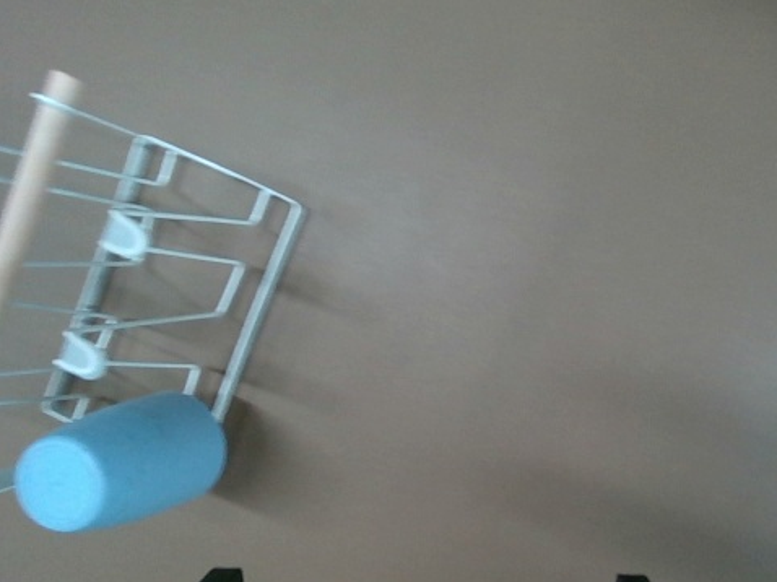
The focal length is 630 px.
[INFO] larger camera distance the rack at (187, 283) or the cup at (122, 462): rack
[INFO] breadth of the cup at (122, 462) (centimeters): 6.7
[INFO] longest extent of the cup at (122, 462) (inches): 4.8
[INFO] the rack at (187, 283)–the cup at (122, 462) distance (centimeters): 17.8
